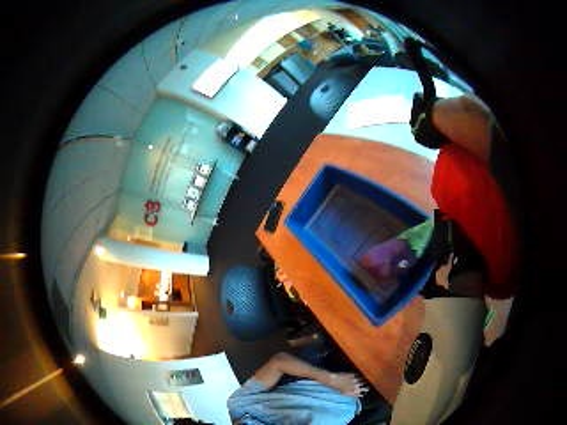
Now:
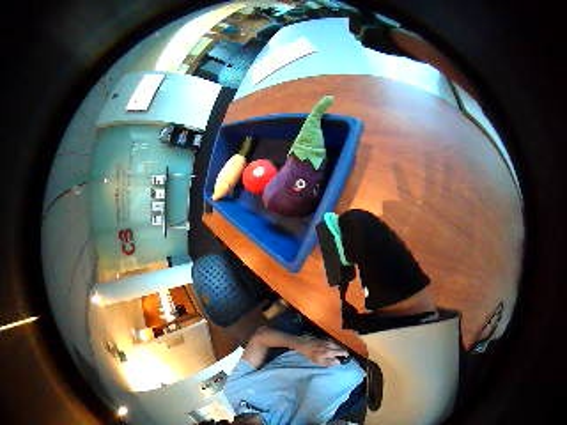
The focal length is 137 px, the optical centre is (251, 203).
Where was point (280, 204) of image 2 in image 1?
[380, 268]
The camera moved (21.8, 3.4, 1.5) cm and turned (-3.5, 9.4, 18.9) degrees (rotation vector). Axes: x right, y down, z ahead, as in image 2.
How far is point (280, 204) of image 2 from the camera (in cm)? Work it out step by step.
In image 1: (380, 268)
Lens distortion: too large to triangulate
Estimated depth: about 24.1 cm
